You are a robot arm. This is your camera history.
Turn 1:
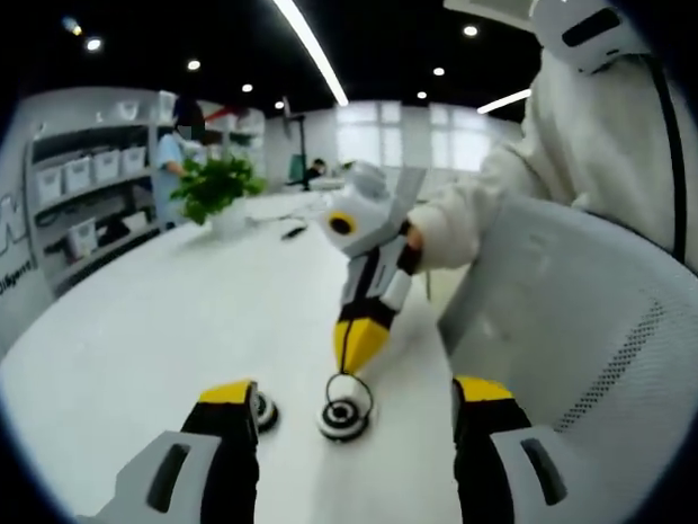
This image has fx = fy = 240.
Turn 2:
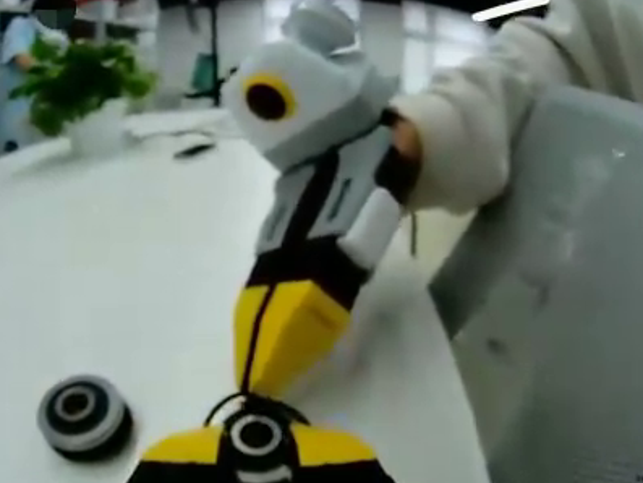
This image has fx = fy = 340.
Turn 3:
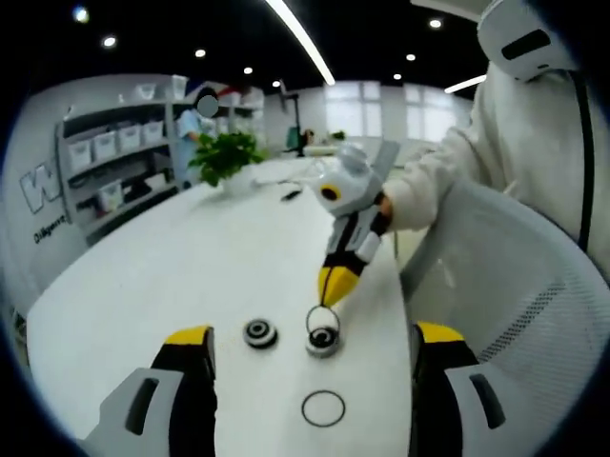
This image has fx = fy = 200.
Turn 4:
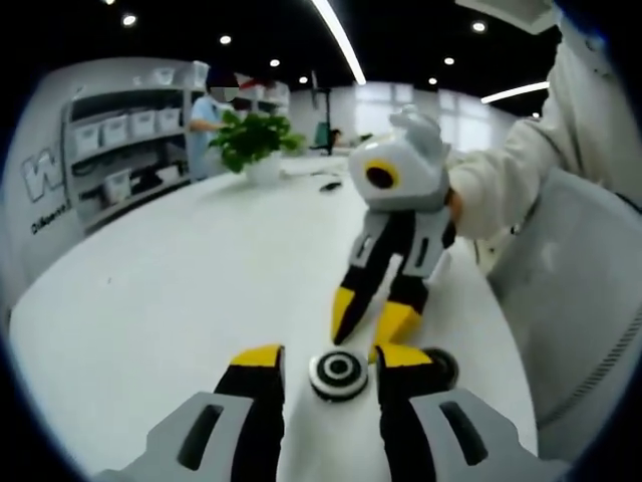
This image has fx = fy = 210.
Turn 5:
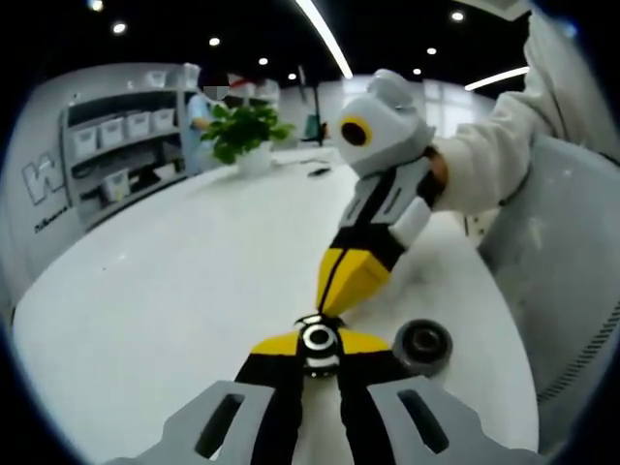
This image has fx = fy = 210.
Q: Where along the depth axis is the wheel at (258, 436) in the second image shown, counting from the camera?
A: It's about 11.3 centimeters away.
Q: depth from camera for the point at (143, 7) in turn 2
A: That's 335.8 centimeters.
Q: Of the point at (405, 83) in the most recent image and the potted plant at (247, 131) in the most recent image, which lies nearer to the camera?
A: That would be the point at (405, 83) in the most recent image.
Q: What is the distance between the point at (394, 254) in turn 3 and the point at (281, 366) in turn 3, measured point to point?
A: Roughly 29.3 centimeters.
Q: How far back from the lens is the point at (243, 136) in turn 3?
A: Roughly 76.4 centimeters from the viewpoint.
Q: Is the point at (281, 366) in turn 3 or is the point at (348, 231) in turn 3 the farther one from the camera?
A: The point at (348, 231) in turn 3 is more distant.
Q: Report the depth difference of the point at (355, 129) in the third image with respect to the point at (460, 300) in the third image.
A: About 430.5 centimeters.
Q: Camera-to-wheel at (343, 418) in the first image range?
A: Looks like 16.0 centimeters.
